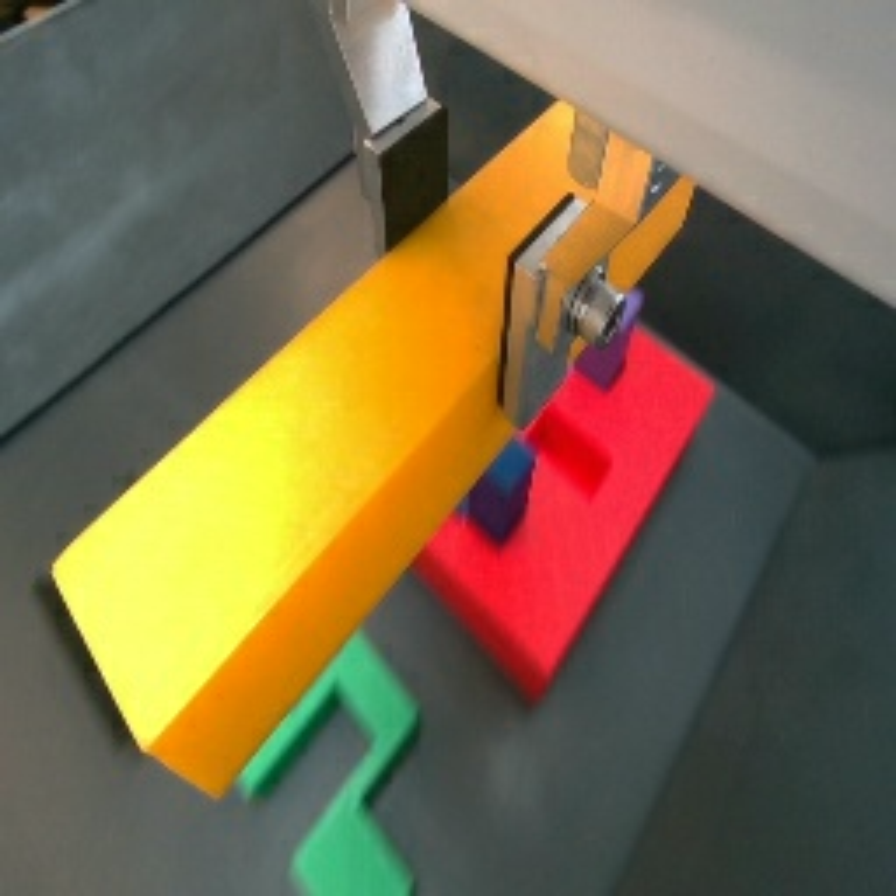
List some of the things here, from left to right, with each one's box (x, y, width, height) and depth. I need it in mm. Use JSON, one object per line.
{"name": "green zigzag piece", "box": [238, 634, 182, 262], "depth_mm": 324}
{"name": "red board", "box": [416, 329, 298, 371], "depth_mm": 416}
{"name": "purple block", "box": [466, 438, 70, 104], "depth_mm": 349}
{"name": "purple block", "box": [574, 290, 70, 102], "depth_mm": 424}

